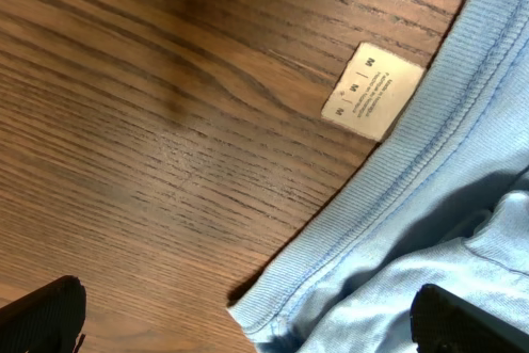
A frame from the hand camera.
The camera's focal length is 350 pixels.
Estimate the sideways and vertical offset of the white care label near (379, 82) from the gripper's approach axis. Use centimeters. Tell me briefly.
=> Move the gripper 4.1 centimeters right and 5.0 centimeters up.
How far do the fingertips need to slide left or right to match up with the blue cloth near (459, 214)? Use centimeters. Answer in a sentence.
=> Measured sideways from the fingers, the position of the blue cloth near (459, 214) is 8.1 centimeters right.
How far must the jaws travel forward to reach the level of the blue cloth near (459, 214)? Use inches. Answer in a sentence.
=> Moving straight along its axis, the tool tip reaches the level of the blue cloth near (459, 214) after 1.7 inches.
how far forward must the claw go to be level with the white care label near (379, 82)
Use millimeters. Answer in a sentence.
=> Only counting the approach direction, the white care label near (379, 82) is forward of the fingertip plane by 39 millimeters.
